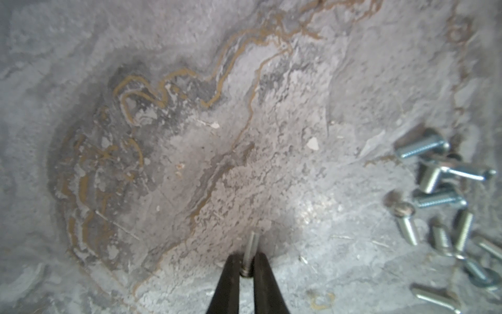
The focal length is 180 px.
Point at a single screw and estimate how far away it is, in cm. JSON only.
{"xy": [251, 245], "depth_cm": 8.6}
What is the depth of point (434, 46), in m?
0.067
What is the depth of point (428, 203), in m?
0.081
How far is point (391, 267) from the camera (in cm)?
8.9
